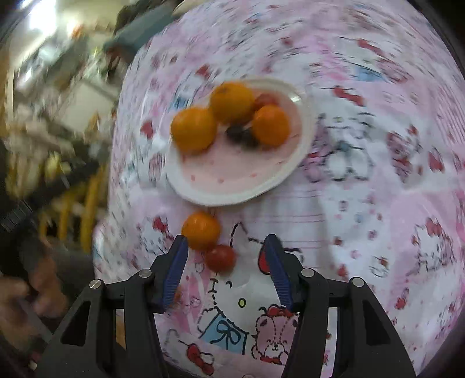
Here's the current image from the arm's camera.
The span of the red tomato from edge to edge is 32 millimeters.
